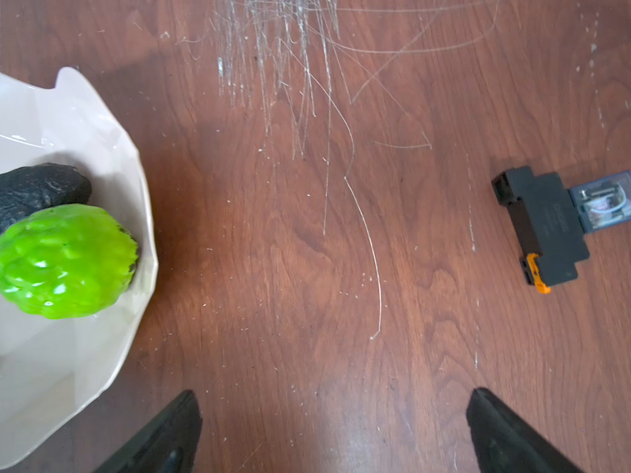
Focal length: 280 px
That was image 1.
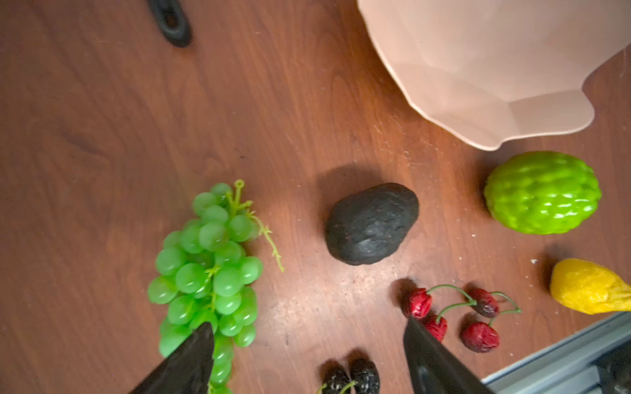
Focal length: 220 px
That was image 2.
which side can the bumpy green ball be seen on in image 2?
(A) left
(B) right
B

